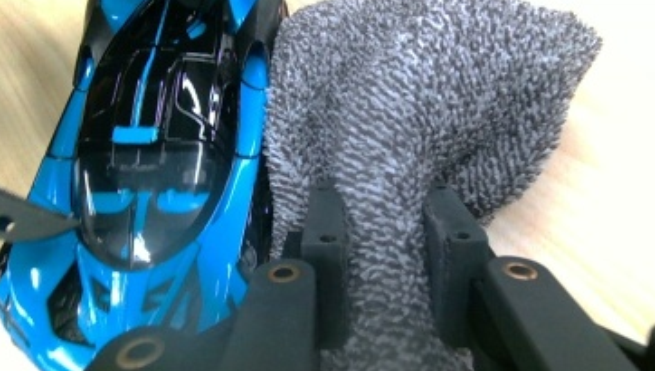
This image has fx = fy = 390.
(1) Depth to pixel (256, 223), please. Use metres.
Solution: 0.103
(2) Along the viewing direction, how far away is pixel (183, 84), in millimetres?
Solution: 113
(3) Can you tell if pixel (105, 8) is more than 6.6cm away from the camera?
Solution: yes
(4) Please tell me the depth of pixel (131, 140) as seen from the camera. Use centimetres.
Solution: 10.7
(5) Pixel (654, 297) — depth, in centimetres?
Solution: 10.9
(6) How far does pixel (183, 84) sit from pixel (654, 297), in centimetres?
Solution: 14.9
